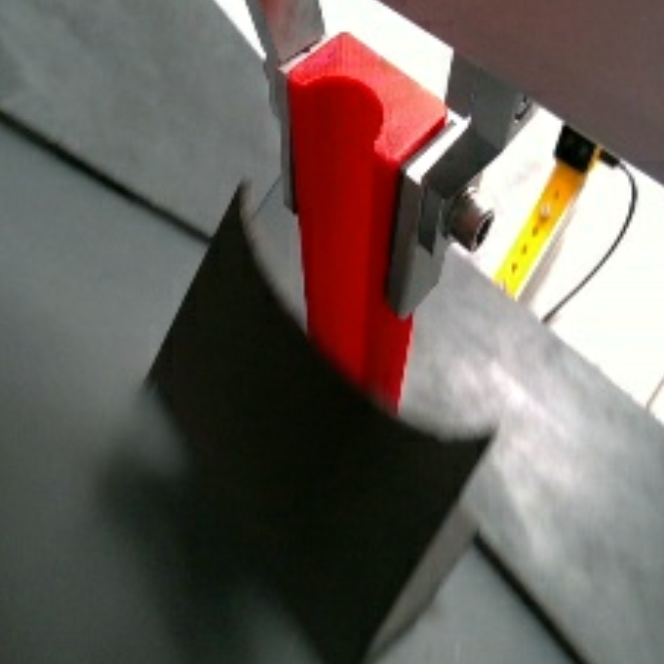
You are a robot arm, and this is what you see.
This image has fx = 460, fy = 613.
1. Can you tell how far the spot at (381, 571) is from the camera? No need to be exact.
13 cm.
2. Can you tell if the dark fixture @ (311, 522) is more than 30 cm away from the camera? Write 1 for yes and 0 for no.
0
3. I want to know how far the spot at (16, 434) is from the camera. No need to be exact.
12 cm.
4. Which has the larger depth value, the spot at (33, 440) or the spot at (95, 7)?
The spot at (95, 7).
